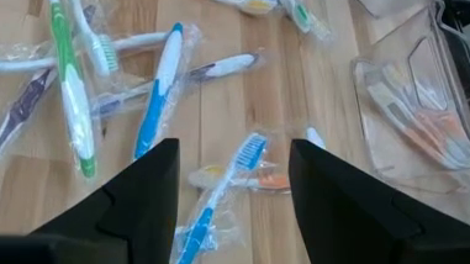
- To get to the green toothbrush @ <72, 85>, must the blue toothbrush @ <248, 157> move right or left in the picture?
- Left
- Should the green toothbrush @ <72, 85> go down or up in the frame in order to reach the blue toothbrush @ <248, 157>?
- Down
